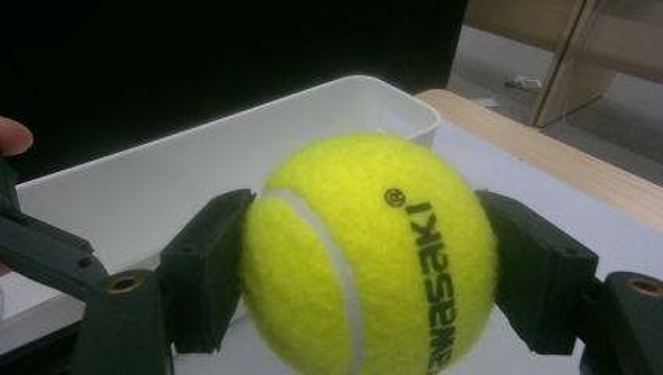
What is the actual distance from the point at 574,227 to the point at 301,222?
0.995 feet

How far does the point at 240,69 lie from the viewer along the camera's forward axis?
1.069 meters

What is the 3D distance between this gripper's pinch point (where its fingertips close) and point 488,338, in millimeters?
163

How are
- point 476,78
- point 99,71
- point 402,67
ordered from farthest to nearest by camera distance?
1. point 476,78
2. point 402,67
3. point 99,71

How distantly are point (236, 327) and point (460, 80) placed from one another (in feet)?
6.733

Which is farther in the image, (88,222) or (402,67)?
(402,67)

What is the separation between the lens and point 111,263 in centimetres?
23.3

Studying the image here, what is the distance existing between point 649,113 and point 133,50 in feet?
7.201

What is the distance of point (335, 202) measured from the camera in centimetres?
6.0

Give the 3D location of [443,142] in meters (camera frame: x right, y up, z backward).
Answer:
(0.124, 0.049, -0.377)

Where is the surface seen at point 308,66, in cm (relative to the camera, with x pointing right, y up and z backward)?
(-7.8, 42.7, -120.0)

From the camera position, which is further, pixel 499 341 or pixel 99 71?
pixel 99 71

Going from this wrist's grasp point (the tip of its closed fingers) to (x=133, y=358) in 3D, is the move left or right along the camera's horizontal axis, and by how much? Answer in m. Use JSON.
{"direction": "left", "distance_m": 0.032}

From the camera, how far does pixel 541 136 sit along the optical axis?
419mm

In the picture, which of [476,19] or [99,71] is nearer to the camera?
[99,71]

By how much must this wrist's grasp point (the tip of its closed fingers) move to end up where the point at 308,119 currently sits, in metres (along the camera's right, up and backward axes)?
(-0.027, 0.061, -0.161)

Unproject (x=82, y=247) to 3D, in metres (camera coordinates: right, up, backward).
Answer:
(-0.072, -0.018, -0.098)

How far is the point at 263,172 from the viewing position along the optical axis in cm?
27.0

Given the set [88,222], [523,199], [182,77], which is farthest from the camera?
[182,77]

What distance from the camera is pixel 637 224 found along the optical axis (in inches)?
11.14

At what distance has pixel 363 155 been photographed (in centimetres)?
6.6

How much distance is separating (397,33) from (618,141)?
1105mm

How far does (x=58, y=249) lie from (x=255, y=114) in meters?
0.168

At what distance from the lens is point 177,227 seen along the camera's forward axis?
248mm

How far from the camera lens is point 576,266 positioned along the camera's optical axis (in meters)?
0.062

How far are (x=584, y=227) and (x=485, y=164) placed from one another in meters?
0.101

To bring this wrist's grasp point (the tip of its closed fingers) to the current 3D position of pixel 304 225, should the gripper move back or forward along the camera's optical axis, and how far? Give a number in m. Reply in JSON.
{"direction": "back", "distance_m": 0.052}
